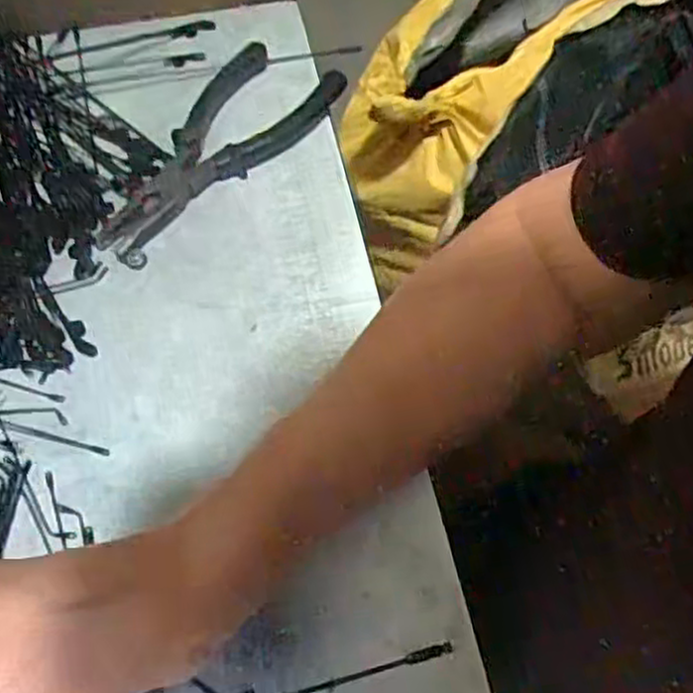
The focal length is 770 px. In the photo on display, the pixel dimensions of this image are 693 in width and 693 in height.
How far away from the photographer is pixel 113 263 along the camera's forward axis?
42.2 centimetres

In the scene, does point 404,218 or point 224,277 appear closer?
point 224,277

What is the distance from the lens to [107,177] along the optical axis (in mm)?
456

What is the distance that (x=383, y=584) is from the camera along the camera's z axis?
31.1 cm

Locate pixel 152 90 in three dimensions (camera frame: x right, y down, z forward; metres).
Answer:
(-0.130, -0.171, 0.511)

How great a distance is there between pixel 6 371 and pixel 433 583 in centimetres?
23.3

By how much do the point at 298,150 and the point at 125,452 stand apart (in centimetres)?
21.5

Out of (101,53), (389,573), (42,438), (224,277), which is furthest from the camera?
(101,53)

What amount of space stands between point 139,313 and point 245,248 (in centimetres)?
6.9

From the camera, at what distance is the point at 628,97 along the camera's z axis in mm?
745

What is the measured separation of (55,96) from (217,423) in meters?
0.272

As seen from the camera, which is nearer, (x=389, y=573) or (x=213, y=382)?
(x=389, y=573)

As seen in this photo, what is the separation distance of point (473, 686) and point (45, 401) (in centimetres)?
23.4

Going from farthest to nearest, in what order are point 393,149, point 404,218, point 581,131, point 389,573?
point 404,218, point 393,149, point 581,131, point 389,573

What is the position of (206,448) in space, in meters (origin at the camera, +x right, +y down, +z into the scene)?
(-0.065, 0.047, 0.356)

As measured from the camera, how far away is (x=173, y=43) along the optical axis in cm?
53.3

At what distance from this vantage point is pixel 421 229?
0.975 m

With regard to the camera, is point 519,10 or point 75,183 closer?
point 75,183

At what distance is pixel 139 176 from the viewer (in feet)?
1.501

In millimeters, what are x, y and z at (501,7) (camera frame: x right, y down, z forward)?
(202, -444, 1007)

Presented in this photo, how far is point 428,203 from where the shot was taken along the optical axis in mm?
947

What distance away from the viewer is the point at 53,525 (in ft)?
1.102

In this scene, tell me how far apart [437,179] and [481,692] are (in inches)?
28.02
